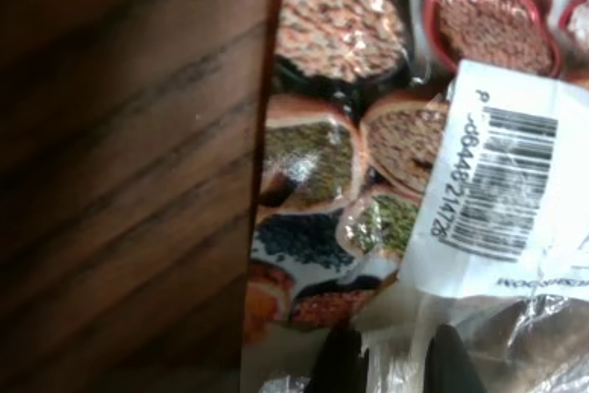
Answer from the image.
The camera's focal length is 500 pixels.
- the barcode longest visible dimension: 2.6 cm.
